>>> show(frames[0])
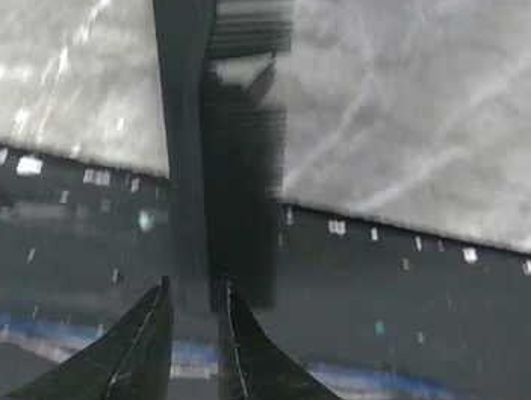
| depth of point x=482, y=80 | 14 cm |
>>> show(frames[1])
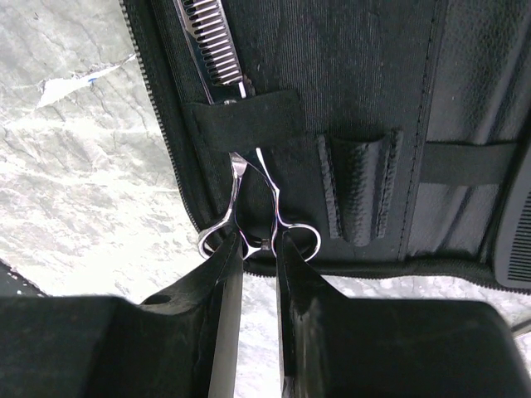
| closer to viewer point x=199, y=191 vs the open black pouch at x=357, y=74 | the open black pouch at x=357, y=74 |
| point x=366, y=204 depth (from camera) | 13 cm |
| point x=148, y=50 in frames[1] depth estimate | 10 cm |
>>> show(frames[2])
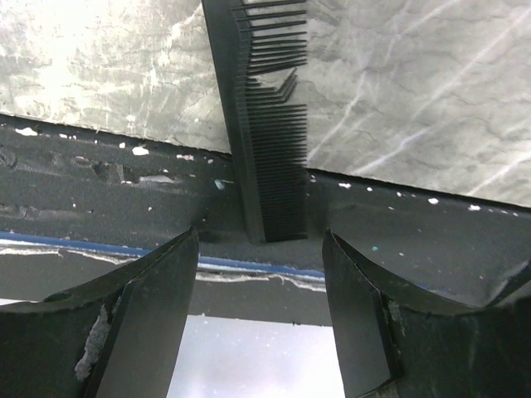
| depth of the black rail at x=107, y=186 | 13 cm |
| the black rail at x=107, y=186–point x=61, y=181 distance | 2 cm |
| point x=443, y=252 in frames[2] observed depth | 16 cm |
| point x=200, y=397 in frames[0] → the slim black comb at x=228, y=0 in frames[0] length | 13 cm |
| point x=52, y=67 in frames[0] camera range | 12 cm |
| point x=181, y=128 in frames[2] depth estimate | 11 cm |
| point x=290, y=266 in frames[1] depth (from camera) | 10 cm |
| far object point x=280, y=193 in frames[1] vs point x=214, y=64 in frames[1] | point x=280, y=193 in frames[1] |
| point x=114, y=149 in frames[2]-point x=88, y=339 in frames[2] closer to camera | point x=88, y=339 in frames[2] |
